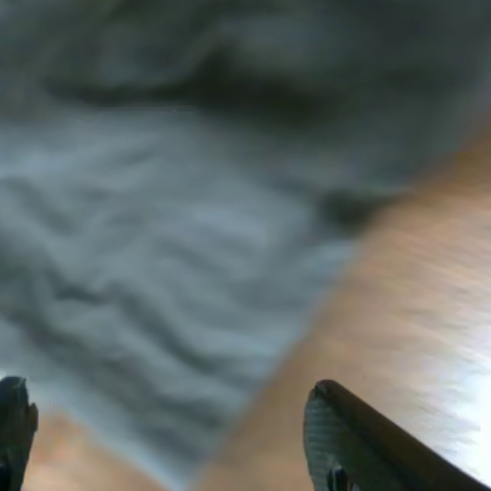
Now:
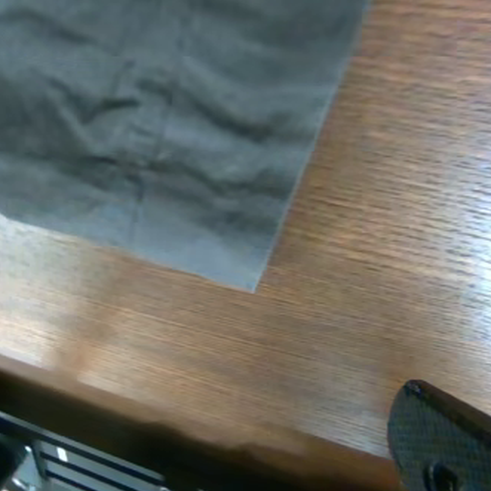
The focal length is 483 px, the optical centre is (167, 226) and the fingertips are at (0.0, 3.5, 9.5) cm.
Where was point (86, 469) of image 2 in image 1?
out of view
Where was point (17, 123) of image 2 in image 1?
out of view
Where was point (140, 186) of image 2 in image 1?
[91, 376]
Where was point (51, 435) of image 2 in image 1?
out of view
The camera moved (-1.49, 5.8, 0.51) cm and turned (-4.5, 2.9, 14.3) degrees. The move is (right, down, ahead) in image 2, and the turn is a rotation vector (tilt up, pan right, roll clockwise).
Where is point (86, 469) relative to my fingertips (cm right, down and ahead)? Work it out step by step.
In image 1: out of view, so can't triangulate
Estimated depth ≈ 27.6 cm
Right of the camera = (x − centre x) × depth / focal length = (86 − 167) × 27.6 / 483 = -4.6 cm
Down from the camera = (y − centre y) × depth / focal length = (469 − 226) × 27.6 / 483 = 13.9 cm
From the fingertips = (right, down, depth) − fingertips = (-4.6, 13.9, 27.6) − (0.0, 3.5, 9.5) = (-4.6, 10.4, 18.1) cm
Between the fingers? no
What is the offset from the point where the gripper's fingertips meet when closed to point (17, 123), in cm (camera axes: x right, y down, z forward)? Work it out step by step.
In image 1: out of view, so can't triangulate
Estimated depth ≈ 18.1 cm
Right of the camera = (x − centre x) × depth / focal length = (17 − 167) × 18.1 / 483 = -5.6 cm
Down from the camera = (y − centre y) × depth / focal length = (123 − 226) × 18.1 / 483 = -3.9 cm
From the fingertips = (right, down, depth) − fingertips = (-5.6, -3.9, 18.1) − (0.0, 3.5, 9.5) = (-5.6, -7.4, 8.6) cm
Between the fingers? no
